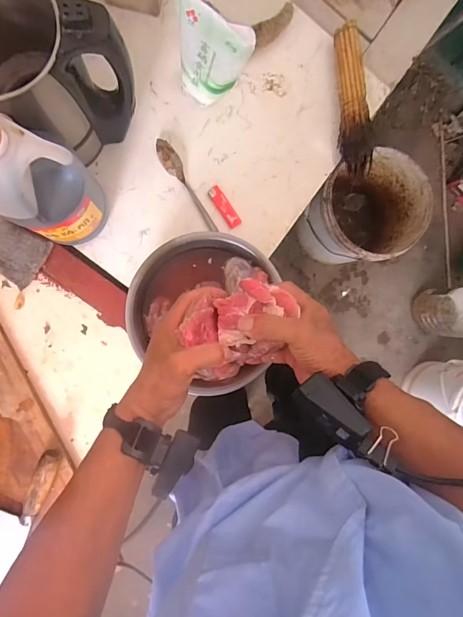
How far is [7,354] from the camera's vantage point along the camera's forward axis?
2.009ft

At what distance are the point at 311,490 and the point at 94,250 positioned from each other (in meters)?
0.501

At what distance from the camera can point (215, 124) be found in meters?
0.647

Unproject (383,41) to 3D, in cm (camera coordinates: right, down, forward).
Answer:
(27.8, -49.0, 68.7)

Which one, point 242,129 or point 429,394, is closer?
point 242,129

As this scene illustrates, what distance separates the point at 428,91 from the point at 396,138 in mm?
208

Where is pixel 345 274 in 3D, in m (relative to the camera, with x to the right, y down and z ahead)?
(0.428, -0.127, 1.406)

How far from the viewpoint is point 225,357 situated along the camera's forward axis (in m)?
0.393

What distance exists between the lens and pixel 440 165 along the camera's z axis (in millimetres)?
1372

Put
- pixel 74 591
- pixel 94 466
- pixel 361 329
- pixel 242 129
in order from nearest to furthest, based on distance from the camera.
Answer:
1. pixel 74 591
2. pixel 94 466
3. pixel 242 129
4. pixel 361 329

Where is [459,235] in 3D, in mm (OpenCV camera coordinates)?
(866, -277, 1420)

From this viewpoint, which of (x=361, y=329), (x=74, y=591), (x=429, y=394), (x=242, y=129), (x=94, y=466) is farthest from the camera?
(x=361, y=329)

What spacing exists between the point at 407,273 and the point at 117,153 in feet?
3.863

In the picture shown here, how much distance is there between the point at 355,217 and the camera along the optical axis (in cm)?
133.8

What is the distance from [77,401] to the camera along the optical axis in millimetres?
641

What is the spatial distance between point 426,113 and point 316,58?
3.141ft

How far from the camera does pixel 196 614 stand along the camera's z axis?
9.33 inches

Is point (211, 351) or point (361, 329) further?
point (361, 329)

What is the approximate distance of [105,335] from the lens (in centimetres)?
64.4

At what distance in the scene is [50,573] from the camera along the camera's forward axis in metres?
0.297

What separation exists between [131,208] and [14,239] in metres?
0.193

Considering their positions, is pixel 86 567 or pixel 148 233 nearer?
pixel 86 567

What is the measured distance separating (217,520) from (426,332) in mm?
1275
